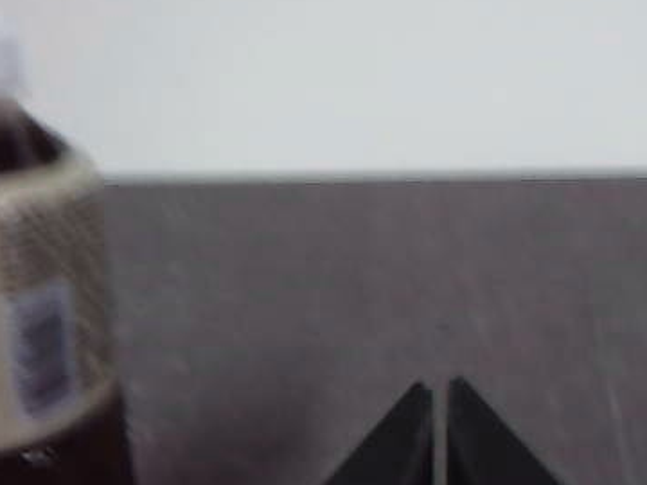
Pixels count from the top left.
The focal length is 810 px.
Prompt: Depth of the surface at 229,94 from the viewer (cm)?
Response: around 70.5 cm

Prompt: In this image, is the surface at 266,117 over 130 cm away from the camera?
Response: no

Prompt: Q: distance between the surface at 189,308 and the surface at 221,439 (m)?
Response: around 0.133 m

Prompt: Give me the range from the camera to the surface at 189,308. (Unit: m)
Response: around 0.508 m

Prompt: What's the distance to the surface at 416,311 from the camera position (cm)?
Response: around 49.4 cm

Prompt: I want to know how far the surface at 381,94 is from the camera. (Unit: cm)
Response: around 70.3 cm

